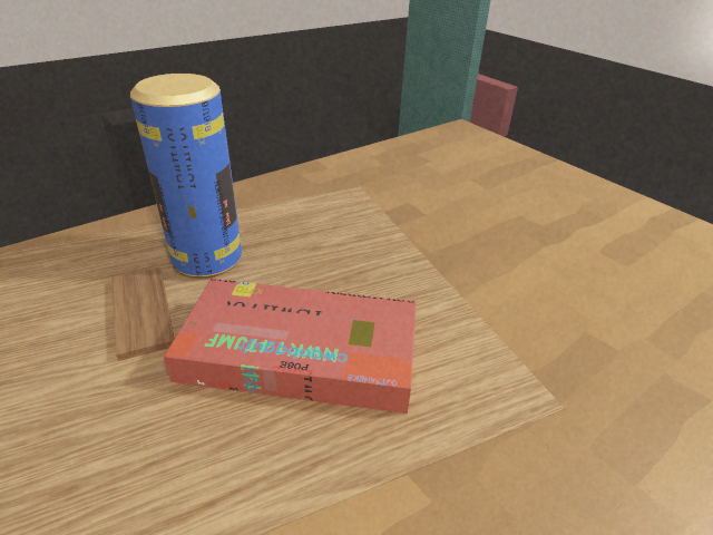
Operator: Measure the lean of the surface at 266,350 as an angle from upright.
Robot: 90 deg
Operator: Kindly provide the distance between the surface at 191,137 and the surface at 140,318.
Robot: 12.1 centimeters
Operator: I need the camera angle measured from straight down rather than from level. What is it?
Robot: 53 deg
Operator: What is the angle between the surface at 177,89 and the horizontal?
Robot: 1 deg
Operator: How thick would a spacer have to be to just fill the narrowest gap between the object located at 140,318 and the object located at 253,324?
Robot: 1.0 centimeters
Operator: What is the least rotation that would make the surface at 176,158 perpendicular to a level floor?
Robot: 0 deg
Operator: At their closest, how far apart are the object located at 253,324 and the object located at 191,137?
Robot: 2.7 centimeters
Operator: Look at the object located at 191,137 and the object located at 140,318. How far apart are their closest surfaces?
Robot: 0.8 centimeters
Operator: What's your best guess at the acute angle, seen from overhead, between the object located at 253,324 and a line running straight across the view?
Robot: 8 deg
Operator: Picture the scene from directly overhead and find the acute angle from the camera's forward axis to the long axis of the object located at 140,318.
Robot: 24 deg
